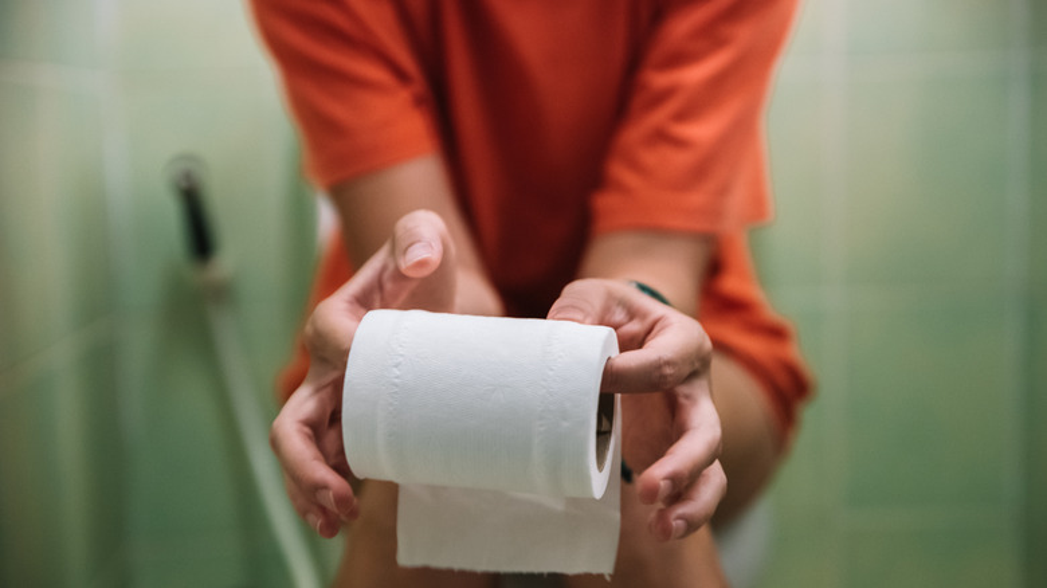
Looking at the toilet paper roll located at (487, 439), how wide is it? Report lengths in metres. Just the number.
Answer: 0.115
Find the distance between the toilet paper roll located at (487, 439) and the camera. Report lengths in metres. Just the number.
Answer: 0.545
